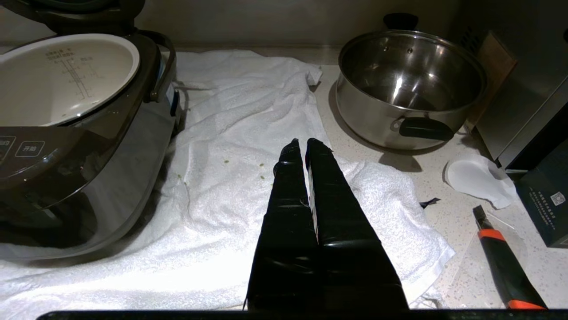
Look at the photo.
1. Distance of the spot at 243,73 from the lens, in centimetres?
64.2 centimetres or so.
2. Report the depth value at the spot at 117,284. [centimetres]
Depth: 37.9 centimetres.
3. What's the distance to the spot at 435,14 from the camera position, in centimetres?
Maybe 63.6 centimetres.
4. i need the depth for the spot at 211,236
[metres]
About 0.416 metres.
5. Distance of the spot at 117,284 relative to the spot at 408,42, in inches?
About 26.1 inches, straight-line.
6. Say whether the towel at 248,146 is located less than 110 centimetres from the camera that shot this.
Yes
